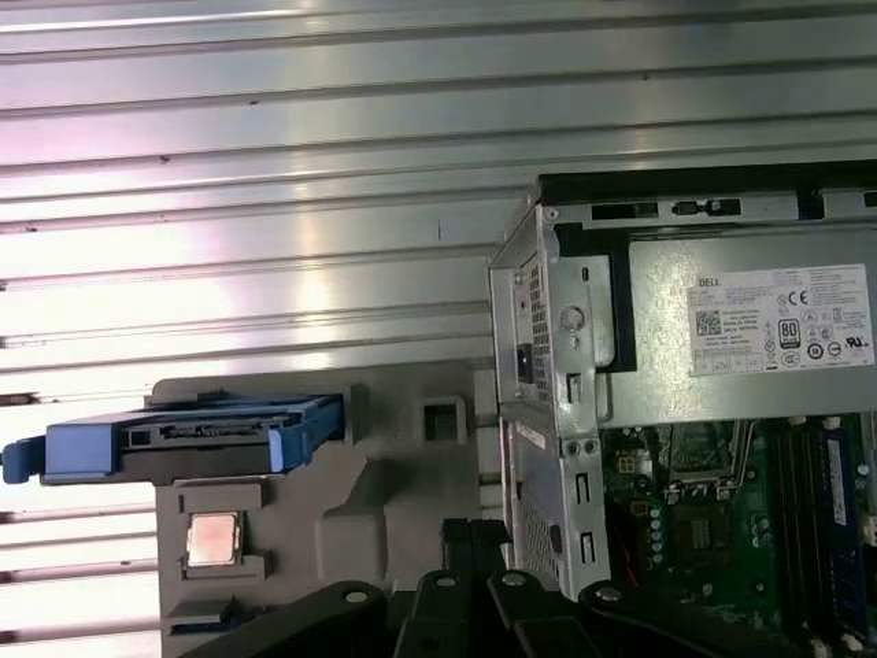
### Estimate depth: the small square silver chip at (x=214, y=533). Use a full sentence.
The small square silver chip at (x=214, y=533) has a depth from the camera of 35.4 cm.

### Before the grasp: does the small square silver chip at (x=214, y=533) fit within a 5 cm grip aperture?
Yes

